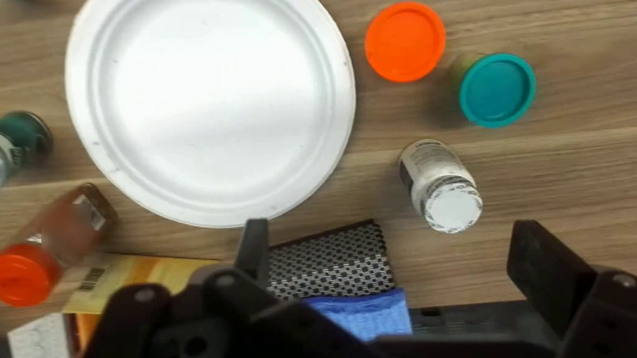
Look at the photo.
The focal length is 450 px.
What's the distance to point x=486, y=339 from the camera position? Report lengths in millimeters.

99 mm

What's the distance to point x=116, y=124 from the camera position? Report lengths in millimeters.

359 mm

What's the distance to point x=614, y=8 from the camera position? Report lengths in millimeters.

341 mm

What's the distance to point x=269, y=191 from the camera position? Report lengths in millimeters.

384 mm

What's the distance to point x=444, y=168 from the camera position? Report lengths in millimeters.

325 mm

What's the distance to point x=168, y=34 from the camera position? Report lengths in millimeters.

337 mm

